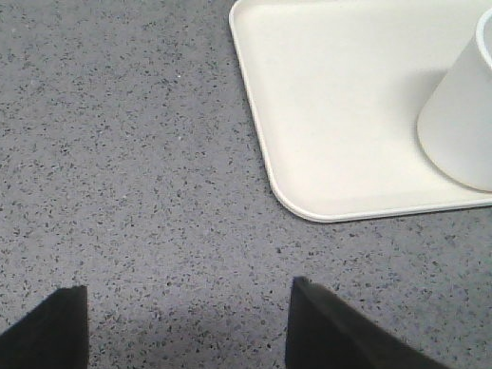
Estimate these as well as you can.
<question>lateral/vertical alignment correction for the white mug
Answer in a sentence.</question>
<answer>Go 17.0 cm right and 2.1 cm up.</answer>
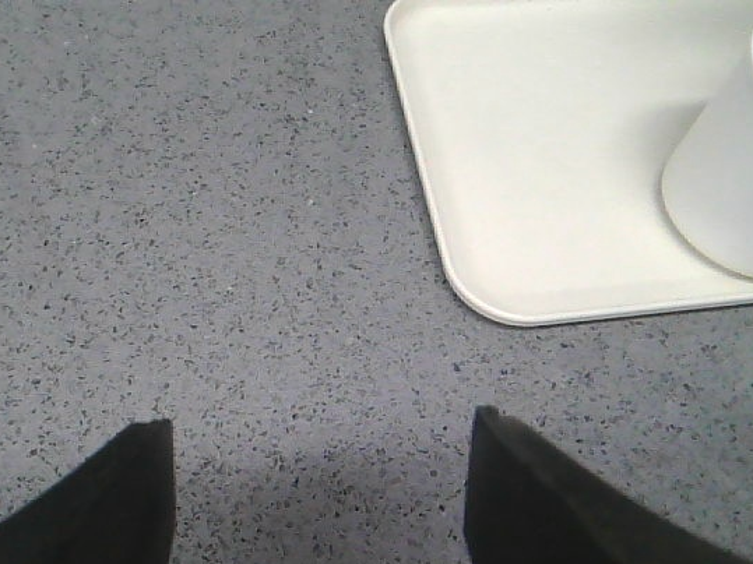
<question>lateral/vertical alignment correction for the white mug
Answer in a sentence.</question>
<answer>Go 16.9 cm right and 2.3 cm up.</answer>
